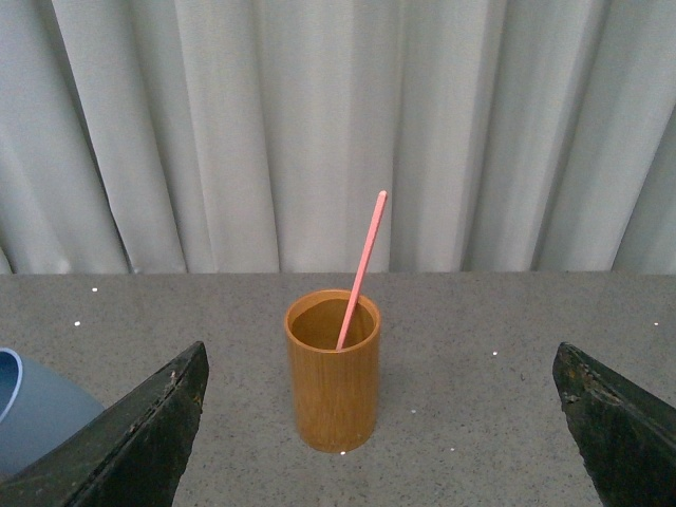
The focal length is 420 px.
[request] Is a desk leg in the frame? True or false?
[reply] False
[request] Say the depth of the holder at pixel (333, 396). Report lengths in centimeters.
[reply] 34.3
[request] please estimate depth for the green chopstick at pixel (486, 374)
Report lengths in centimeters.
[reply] Can't see any green chopstick
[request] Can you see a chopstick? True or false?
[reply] True
